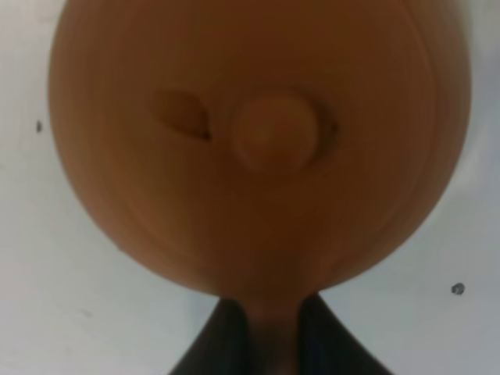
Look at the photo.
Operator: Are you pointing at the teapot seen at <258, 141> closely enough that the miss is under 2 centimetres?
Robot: nope
